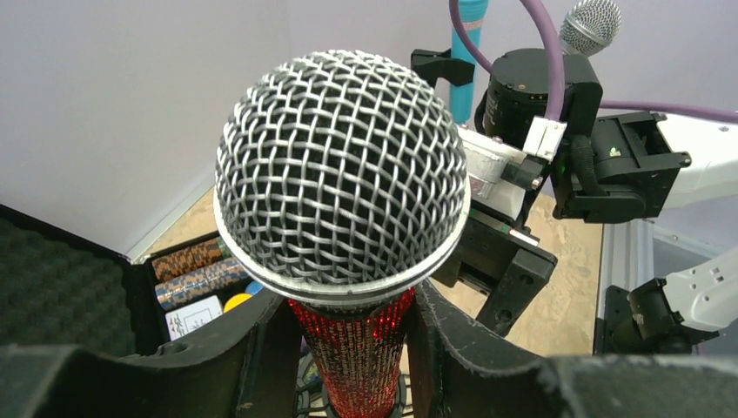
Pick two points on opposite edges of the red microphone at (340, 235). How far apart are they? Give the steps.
True span ≈ 4.6 cm
Edge pixels: (263, 285), (464, 157)
Span in pixels = √((464 − 263)² + (285 − 157)²) = 238 px
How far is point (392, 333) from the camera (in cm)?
10.7
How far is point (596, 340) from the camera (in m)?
0.577
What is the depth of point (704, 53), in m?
0.517
